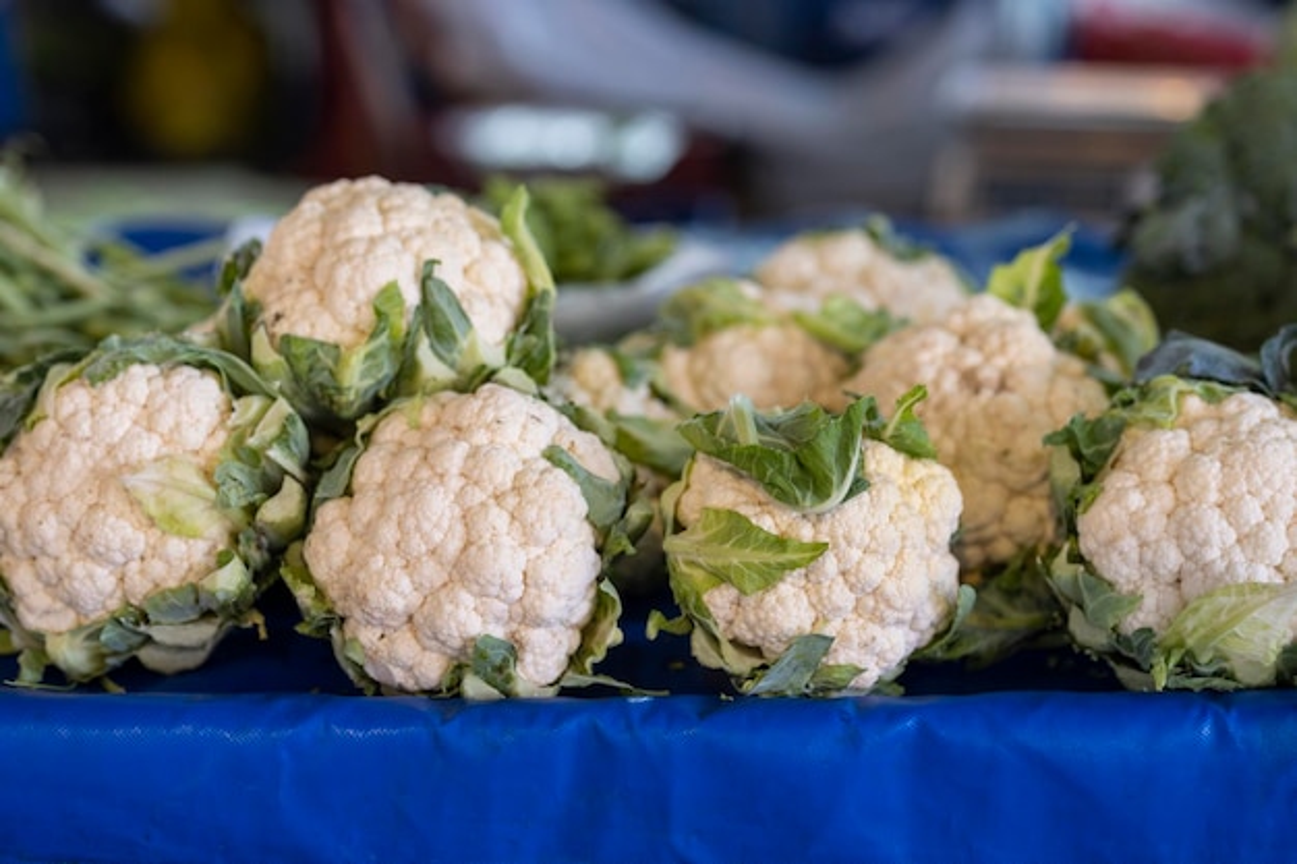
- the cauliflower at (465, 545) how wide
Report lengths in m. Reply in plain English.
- Approximately 0.161 m.
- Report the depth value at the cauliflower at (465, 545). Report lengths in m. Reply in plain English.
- Depth: 1.069 m.
